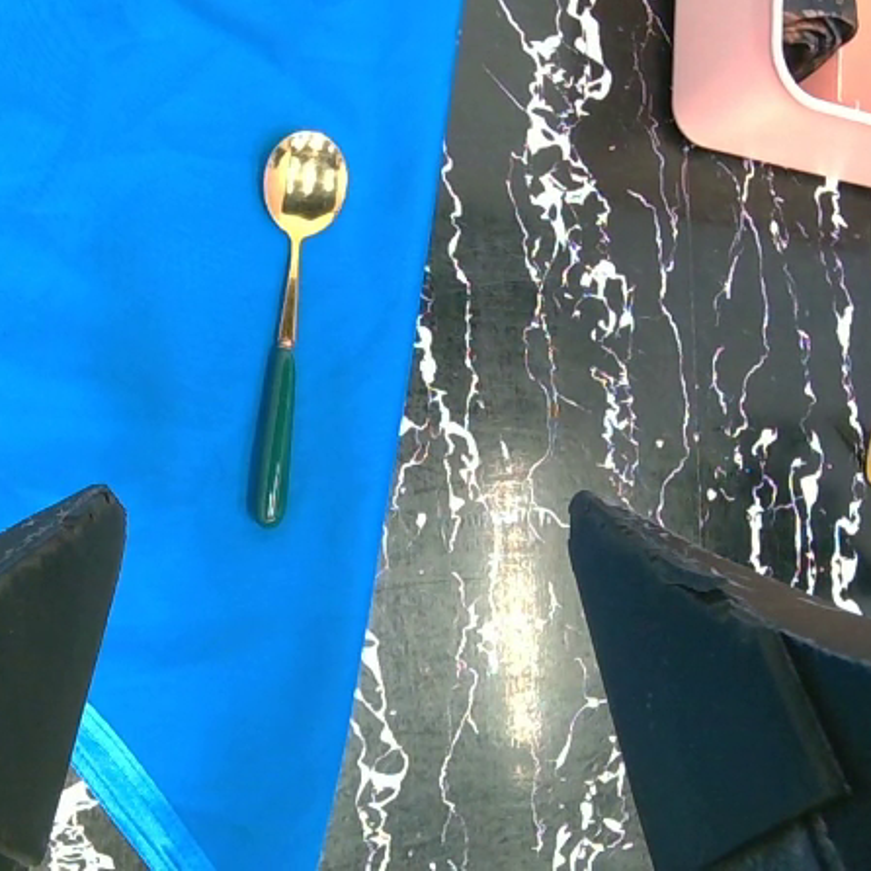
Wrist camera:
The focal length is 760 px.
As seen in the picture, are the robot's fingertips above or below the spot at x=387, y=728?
Above

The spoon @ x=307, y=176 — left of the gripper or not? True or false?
True

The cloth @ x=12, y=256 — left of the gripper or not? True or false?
True

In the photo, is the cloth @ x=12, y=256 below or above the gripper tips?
Above

